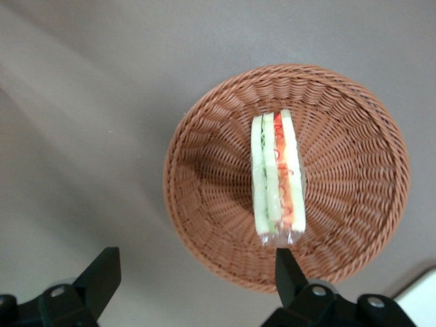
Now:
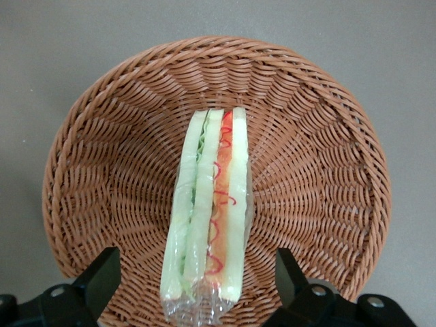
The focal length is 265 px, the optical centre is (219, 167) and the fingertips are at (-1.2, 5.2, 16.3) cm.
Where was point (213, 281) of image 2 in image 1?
[287, 220]
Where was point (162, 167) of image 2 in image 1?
[235, 159]
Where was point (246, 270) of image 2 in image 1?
[305, 227]
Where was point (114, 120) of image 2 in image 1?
[201, 132]
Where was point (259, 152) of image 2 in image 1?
[303, 138]
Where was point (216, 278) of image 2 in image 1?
[289, 218]
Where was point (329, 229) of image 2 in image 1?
[365, 187]
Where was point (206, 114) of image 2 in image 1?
[261, 118]
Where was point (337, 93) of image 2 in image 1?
[354, 88]
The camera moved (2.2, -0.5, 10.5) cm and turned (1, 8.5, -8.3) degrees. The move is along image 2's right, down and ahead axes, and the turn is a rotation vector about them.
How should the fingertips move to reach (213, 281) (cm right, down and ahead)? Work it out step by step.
Match in image 1: (287, 220)
Lens distortion: small
Without the rotation = (287, 220) rotated by (-1, -8.5, 8.3) degrees = (238, 230)
Shift in y = 230 − 281 = -51 px
Pixels from centre = 230 − 167 = 63 px
Depth = (focal length × move down − pixels from centre × move ahead) ÷ shift = (265 × (-0.5) − 63 × 10.5) ÷ (-51) = (-132.5 − 661.5) ÷ (-51) = -794 ÷ (-51) = 15.6 cm
Right of the camera = (x − centre x) × depth ÷ focal length = (213 − 219) × 15.6 ÷ 265 = -0.4 cm
Down from the camera = (y − centre y) × depth ÷ focal length = (281 − 167) × 15.6 ÷ 265 = 6.7 cm
Offset = (right, down, depth) − fingertips = (-0.4, 6.7, 15.6) − (-1.2, 5.2, 16.3) = (0.8, 1.5, -0.7) cm
Between the fingers? maybe
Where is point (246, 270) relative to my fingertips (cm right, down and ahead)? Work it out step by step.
Match in image 1: (305, 227)
Lens distortion: small
Without the rotation = (305, 227) rotated by (-1, -8.5, 8.3) degrees = (254, 238)
Shift in y = 238 − 270 = -32 px
Pixels from centre = 238 − 167 = 71 px
Depth = (focal length × move down − pixels from centre × move ahead) ÷ shift = (265 × (-0.5) − 71 × 10.5) ÷ (-32) = (-132.5 − 745.5) ÷ (-32) = -878 ÷ (-32) = 27.4 cm
Right of the camera ≈ 2.8 cm
Down from the camera ≈ 10.8 cm
Offset = (right, down, depth) − fingertips = (2.8, 10.8, 27.4) − (-1.2, 5.2, 16.3) = (4.0, 5.6, 11.1) cm
Between the fingers? no
